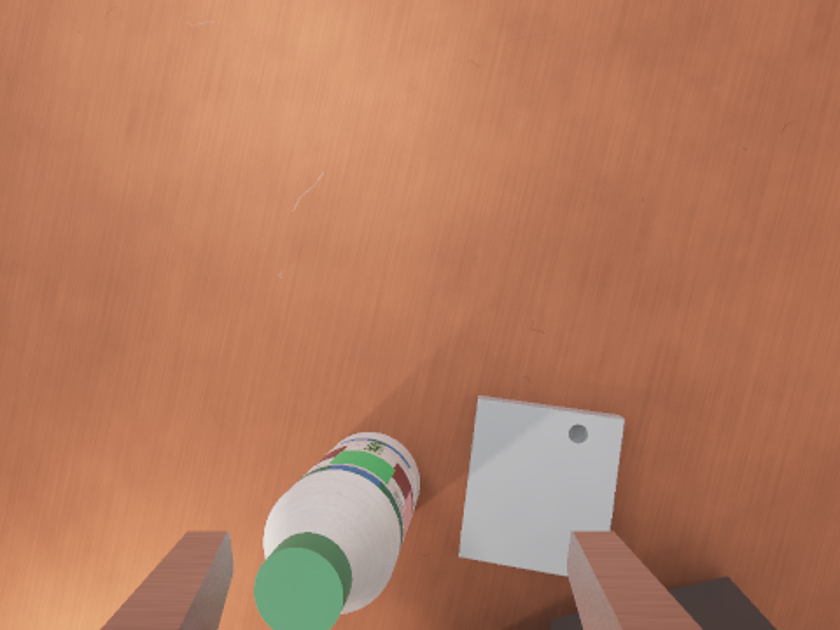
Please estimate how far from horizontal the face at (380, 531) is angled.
62 deg

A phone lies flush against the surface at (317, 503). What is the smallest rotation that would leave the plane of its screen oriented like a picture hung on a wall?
28 deg

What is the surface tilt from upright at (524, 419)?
90 deg

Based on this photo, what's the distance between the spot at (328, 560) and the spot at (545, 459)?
5.4 in

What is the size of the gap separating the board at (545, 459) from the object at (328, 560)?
0.9 in

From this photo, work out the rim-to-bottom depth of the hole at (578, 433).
0.3 in

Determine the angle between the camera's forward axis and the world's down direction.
6 deg

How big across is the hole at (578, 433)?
0.4 in

